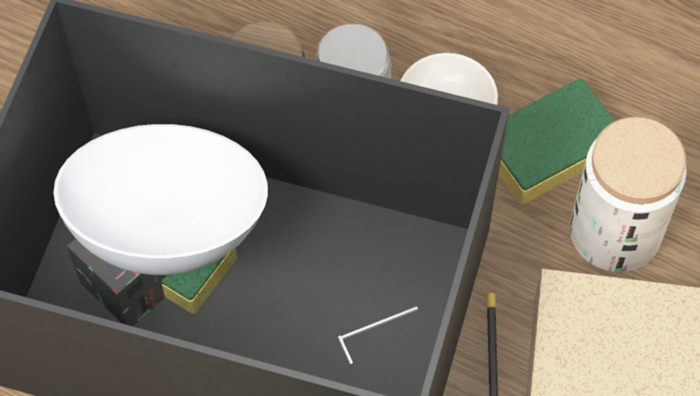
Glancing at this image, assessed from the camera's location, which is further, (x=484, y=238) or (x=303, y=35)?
(x=303, y=35)

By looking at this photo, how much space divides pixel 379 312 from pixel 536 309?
0.460 ft

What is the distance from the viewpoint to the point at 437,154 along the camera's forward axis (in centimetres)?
136.3

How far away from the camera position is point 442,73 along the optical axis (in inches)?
60.48

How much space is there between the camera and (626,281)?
137.8 centimetres

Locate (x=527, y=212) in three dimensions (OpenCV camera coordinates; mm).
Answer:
(160, 13, 1479)

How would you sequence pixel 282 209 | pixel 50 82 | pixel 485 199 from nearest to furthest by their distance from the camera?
pixel 485 199 → pixel 50 82 → pixel 282 209

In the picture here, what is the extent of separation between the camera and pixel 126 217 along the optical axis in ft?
4.50

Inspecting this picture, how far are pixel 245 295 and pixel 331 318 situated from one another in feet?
0.26

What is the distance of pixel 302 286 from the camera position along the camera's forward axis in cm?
144.3

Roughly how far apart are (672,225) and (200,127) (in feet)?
1.42

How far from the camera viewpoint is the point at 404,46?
5.116 feet

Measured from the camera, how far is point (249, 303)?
56.54 inches

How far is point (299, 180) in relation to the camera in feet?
4.85

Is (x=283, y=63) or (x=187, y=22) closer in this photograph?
(x=283, y=63)

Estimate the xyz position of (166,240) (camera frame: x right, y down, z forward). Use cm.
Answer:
(-15.2, 3.5, 135.2)

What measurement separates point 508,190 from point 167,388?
388 millimetres

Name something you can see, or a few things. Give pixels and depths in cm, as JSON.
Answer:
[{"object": "jar", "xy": [627, 194], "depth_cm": 132.6}, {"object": "bowl", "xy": [160, 197], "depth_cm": 139.2}]
